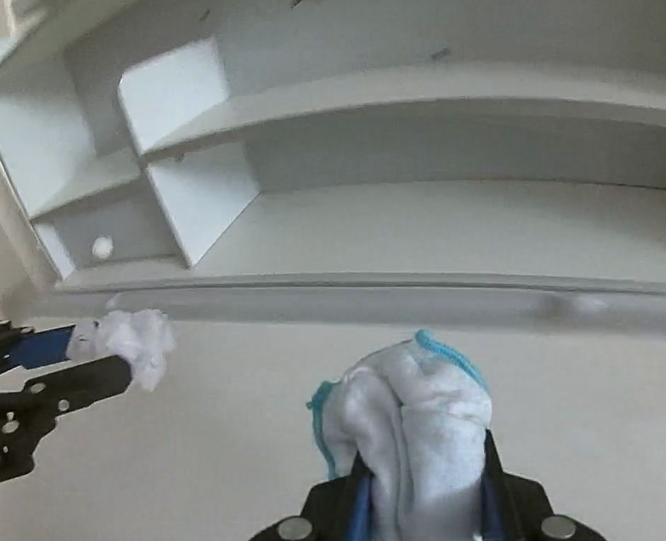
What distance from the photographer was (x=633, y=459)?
0.538 ft

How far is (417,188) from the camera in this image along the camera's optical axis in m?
0.457

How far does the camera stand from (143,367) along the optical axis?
7.05 inches

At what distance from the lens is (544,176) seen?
403 millimetres

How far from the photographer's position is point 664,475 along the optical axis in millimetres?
150

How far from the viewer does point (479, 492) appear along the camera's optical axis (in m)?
0.090

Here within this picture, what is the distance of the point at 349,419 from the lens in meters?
0.112

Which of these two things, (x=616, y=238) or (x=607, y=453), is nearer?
(x=607, y=453)

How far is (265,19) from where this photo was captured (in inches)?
16.03

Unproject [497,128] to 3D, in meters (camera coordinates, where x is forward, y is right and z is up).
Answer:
(0.396, 0.155, 0.147)

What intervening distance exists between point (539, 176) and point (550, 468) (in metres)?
0.321

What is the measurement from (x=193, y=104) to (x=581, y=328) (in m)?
0.404

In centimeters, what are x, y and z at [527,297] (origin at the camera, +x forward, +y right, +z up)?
(28.4, 13.6, -1.7)

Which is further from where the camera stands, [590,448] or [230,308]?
[230,308]

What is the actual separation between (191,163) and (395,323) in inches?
10.48

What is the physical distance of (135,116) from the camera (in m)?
0.347

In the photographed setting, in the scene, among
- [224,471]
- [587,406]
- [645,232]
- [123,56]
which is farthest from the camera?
[123,56]

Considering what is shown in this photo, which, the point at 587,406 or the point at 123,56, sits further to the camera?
the point at 123,56

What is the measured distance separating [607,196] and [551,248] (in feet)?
0.417

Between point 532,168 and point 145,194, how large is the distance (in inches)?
15.32

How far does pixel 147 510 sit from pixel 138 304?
24.3 cm

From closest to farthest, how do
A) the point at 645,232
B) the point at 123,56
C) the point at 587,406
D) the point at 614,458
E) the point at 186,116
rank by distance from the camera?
the point at 614,458 → the point at 587,406 → the point at 645,232 → the point at 186,116 → the point at 123,56

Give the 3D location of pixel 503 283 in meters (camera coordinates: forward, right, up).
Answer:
(0.303, 0.125, -0.008)
